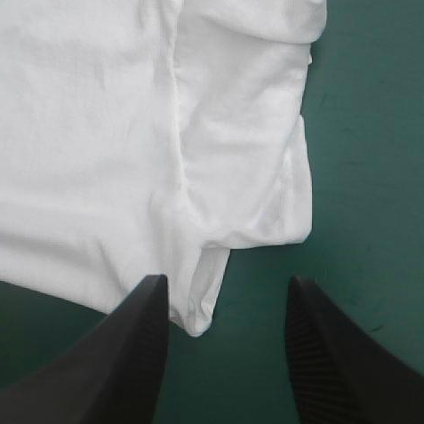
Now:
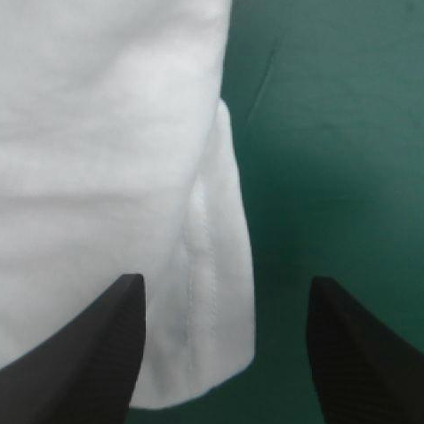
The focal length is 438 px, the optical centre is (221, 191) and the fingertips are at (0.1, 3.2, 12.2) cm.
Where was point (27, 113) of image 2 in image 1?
[228, 108]
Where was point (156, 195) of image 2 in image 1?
[271, 145]
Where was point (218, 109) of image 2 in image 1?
[298, 117]
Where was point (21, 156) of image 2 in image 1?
[222, 126]
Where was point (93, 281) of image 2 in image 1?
[240, 185]
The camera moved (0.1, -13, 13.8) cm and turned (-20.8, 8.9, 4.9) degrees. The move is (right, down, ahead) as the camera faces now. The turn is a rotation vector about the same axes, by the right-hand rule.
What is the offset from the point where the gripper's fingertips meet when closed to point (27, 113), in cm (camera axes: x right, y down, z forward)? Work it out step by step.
In image 1: (228, 108)
Lens distortion: small
Corrected for the turn = (228, 108) rotated by (20.8, -8.9, -4.9) degrees = (139, -77)
Shift in y = -77 - 113 = -190 px
Pixels from centre = -77 - 191 = -268 px
Depth = (focal length × move down - pixels from centre × move ahead) / shift = (438 × (-13) - (-268) × 13.8) / (-190) = (-5694 - (-3698.4)) / (-190) = -1995.6 / (-190) = 10.5 cm
Right of the camera = (x - centre x) × depth / focal length = (27 - 221) × 10.5 / 438 = -4.7 cm
Down from the camera = (y - centre y) × depth / focal length = (113 - 191) × 10.5 / 438 = -1.9 cm
From the fingertips = (right, down, depth) - fingertips = (-4.7, -1.9, 10.5) - (0.1, 3.2, 12.2) = (-4.8, -5.1, -1.7) cm
Would closing now pinch that exact spot? no
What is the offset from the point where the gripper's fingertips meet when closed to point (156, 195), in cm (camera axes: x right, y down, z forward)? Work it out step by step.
In image 1: (271, 145)
Lens distortion: small
Corrected for the turn = (271, 145) rotated by (20.8, -8.9, -4.9) degrees = (192, -31)
Shift in y = -31 - 195 = -226 px
Pixels from centre = -31 - 191 = -222 px
Depth = (focal length × move down - pixels from centre × move ahead) / shift = (438 × (-13) - (-222) × 13.8) / (-226) = (-5694 - (-3063.6)) / (-226) = -2630.4 / (-226) = 11.6 cm
Right of the camera = (x - centre x) × depth / focal length = (156 - 221) × 11.6 / 438 = -1.7 cm
Down from the camera = (y - centre y) × depth / focal length = (195 - 191) × 11.6 / 438 = 0.1 cm
From the fingertips = (right, down, depth) - fingertips = (-1.7, 0.1, 11.6) - (0.1, 3.2, 12.2) = (-1.8, -3.1, -0.6) cm
Would closing now pinch that exact spot? no
